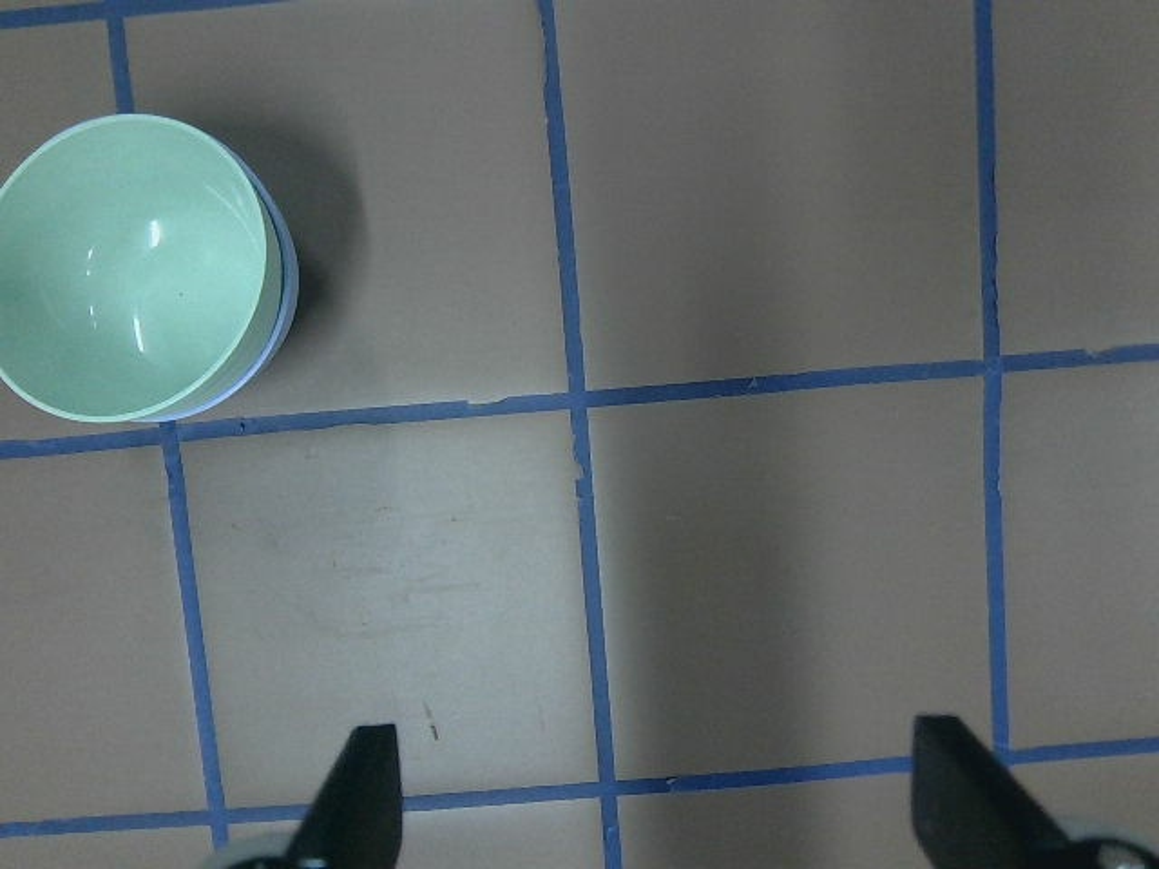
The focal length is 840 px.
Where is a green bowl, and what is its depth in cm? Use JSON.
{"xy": [127, 263], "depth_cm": 46.9}
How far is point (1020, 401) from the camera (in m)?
0.485
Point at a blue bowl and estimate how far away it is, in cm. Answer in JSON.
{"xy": [283, 299], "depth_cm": 42.6}
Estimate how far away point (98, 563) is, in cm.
49.5
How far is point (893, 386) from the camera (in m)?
0.484
